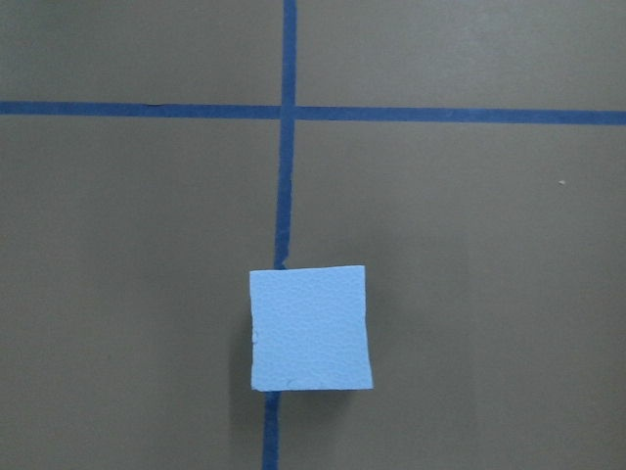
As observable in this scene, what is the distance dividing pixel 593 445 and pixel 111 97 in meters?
0.386

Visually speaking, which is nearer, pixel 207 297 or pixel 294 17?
pixel 207 297

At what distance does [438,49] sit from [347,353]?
0.217 metres

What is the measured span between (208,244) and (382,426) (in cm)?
16.0

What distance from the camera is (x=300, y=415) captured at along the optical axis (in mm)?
281

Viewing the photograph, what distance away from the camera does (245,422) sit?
0.282 metres

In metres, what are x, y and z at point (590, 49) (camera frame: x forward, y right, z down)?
(0.306, 0.189, -0.125)

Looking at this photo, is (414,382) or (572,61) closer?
(414,382)

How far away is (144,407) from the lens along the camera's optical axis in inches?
11.32

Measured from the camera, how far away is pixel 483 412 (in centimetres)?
27.5

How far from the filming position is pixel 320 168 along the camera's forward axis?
304 millimetres

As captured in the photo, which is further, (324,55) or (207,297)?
(324,55)

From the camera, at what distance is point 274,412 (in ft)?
0.925

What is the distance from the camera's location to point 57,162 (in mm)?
316

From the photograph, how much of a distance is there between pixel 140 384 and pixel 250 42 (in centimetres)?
24.3

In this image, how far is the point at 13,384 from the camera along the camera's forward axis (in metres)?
0.295

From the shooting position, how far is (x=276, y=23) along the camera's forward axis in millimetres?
321

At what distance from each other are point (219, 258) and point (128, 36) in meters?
0.176

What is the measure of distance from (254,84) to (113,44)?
109 millimetres

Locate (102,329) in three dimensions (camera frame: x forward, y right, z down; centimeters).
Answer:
(29.6, -13.9, 6.3)

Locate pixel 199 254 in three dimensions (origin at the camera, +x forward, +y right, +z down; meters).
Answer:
(0.300, -0.076, 0.014)
